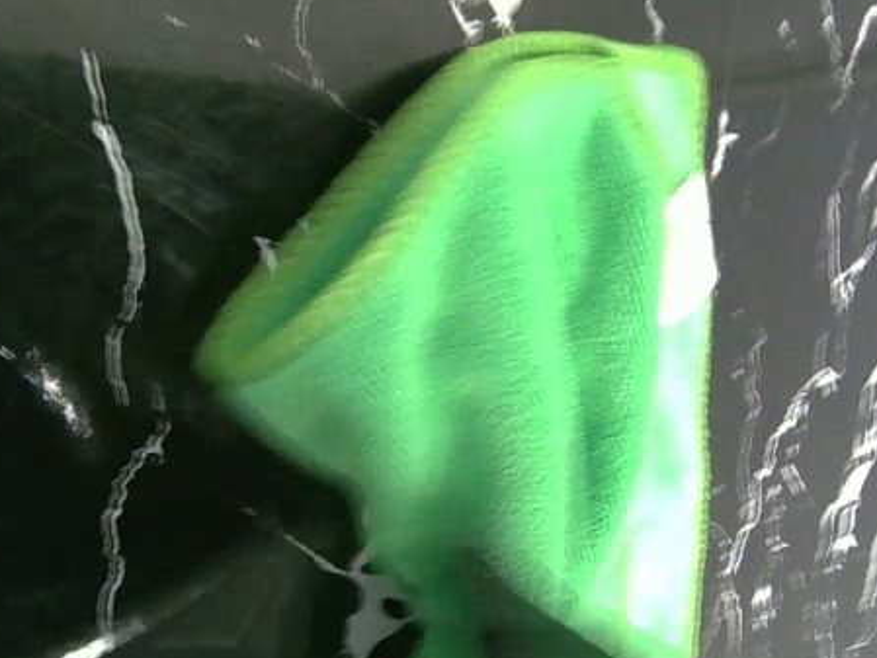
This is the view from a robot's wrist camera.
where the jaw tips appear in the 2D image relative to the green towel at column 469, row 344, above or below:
Below.
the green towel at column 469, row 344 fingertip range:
0.046 meters.
